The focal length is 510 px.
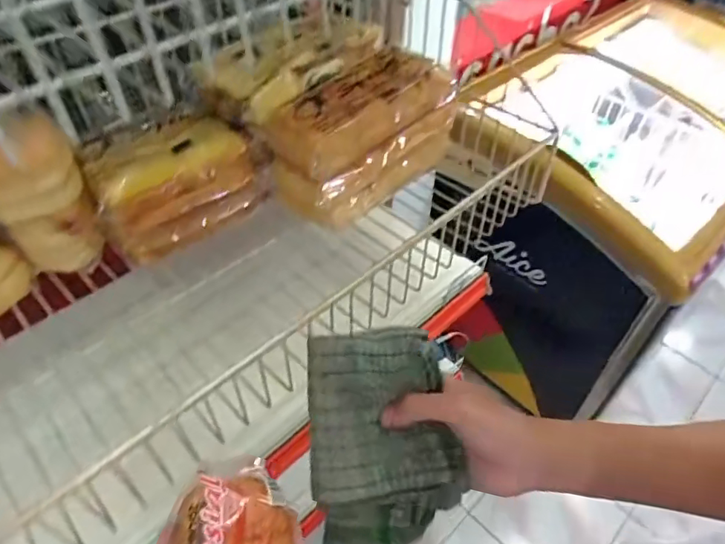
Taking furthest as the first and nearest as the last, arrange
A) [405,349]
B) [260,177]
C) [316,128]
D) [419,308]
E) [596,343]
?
[596,343] > [419,308] > [260,177] > [316,128] > [405,349]

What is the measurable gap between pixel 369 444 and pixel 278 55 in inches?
20.01

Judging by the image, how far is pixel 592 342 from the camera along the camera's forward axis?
1288 mm

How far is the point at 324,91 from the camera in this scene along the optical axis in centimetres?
58.1

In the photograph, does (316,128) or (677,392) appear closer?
(316,128)

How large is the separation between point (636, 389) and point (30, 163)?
1775mm

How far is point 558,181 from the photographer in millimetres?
929

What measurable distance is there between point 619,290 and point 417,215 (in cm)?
71.8

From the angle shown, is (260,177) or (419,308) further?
(419,308)

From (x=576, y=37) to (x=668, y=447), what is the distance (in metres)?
1.337

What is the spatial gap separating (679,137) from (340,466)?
159.6 cm

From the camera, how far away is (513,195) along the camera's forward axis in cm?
66.0

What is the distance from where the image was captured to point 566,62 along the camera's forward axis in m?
1.253

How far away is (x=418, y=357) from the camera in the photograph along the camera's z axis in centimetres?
36.4

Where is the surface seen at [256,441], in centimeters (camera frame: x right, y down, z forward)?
(-12.9, 20.7, 62.3)

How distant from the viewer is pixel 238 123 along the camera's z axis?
0.596 m

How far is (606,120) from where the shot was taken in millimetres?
1519

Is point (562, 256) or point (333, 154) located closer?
point (333, 154)

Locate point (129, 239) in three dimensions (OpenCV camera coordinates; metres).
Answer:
(-0.258, -0.036, 0.564)

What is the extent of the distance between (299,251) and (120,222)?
194 mm

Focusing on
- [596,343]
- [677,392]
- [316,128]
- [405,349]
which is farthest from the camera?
[677,392]

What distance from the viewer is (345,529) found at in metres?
0.356

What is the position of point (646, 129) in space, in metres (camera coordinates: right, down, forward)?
(0.836, -0.418, 1.499)
